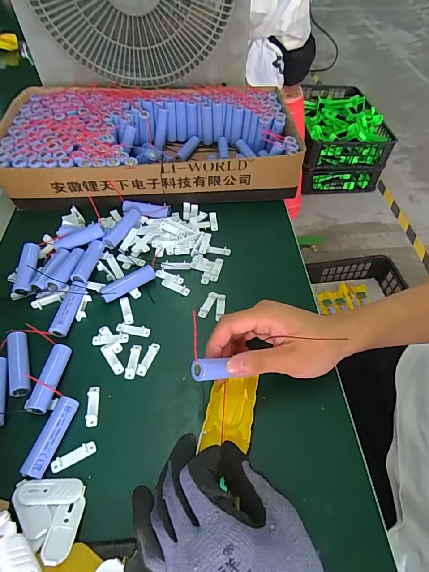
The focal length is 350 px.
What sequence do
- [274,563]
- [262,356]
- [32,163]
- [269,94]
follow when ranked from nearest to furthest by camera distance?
[274,563] → [262,356] → [32,163] → [269,94]

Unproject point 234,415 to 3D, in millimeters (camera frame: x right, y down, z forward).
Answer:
(19, 120, 320)

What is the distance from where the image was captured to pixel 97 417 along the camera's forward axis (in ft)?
1.074

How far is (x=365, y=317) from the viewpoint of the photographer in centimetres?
34.2

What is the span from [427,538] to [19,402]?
42.4 cm

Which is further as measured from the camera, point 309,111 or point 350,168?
point 309,111

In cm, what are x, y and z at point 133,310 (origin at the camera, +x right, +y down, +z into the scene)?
(-9.2, 2.8, 40.1)

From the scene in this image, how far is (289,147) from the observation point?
19.01 inches

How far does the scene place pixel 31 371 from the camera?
1.125 ft

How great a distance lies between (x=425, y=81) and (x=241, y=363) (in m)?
2.783

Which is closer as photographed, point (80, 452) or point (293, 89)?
point (80, 452)

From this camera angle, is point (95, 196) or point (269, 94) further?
point (269, 94)

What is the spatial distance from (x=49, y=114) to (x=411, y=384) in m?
0.636

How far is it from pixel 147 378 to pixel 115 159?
0.289 meters

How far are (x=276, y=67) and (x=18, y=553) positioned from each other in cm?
133.8

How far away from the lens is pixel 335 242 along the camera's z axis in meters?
1.504

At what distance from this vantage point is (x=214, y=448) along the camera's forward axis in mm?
269

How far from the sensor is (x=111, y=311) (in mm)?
397

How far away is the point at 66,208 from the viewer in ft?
1.639

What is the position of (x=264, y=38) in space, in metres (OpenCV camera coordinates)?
(0.155, -0.764, 1.064)

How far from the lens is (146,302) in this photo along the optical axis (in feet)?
1.350

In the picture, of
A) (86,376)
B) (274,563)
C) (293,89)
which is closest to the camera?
(274,563)

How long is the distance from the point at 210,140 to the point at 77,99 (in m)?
0.216
